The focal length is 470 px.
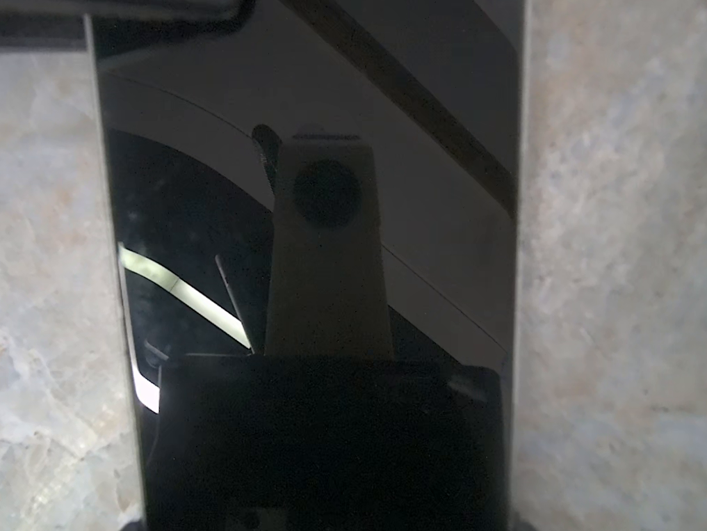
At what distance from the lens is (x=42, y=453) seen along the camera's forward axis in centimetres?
10.7

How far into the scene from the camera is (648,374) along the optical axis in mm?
91

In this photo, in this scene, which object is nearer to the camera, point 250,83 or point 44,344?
point 250,83

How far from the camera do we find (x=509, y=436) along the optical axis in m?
0.093

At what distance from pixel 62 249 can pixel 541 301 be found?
0.332 feet

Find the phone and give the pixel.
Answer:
[315,298]

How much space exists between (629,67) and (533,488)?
7.6 cm

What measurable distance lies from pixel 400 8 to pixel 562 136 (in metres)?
0.036

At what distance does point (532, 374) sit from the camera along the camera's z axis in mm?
93

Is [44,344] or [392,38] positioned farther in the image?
[44,344]

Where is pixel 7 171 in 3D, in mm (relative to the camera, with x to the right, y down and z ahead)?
(-77, -19, 100)

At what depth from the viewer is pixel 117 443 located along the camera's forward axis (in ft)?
0.341

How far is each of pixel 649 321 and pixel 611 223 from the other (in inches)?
0.73

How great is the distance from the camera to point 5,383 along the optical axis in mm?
105

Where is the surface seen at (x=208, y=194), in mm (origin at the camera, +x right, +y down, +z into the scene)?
(-27, -12, 86)

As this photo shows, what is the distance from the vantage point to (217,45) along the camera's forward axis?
8.2 cm

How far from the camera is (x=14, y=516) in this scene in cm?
10.9
